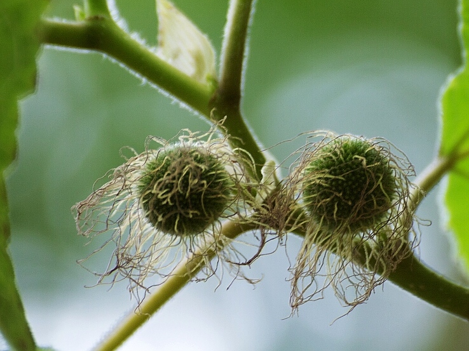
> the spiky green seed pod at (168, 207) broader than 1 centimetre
Yes.
